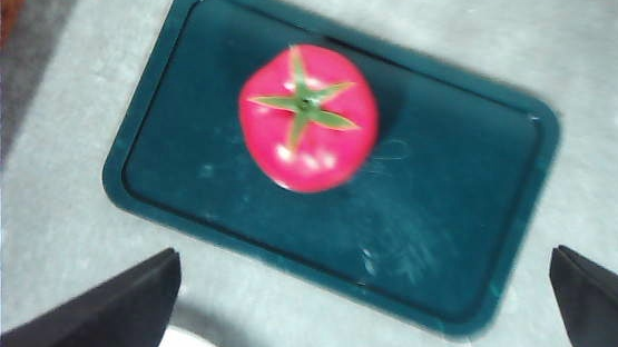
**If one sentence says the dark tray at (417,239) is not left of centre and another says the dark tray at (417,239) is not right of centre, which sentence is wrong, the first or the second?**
The second

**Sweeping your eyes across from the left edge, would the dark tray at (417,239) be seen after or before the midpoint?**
After

